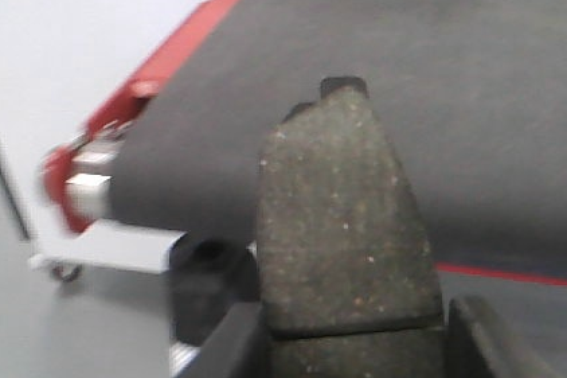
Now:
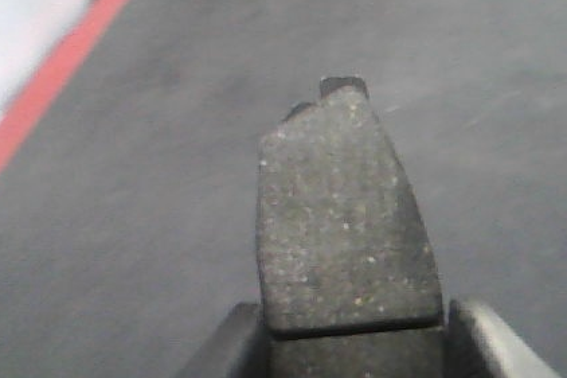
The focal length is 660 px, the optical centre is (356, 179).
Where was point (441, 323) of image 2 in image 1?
on the gripper
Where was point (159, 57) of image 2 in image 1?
out of view
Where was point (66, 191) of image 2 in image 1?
[274, 24]
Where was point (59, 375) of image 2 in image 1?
[279, 106]
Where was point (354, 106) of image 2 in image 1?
moved
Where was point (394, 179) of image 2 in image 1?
moved
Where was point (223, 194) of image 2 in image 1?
[380, 32]
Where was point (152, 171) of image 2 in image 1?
[331, 17]
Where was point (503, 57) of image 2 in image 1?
out of view
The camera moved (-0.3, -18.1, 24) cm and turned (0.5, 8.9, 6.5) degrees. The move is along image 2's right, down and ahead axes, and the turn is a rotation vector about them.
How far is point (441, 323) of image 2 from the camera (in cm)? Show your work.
In image 1: it moves with the camera, so can't triangulate
Depth ≈ 12.1 cm
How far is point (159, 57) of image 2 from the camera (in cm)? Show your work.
In image 1: out of view, so can't triangulate
Depth ≈ 77.3 cm
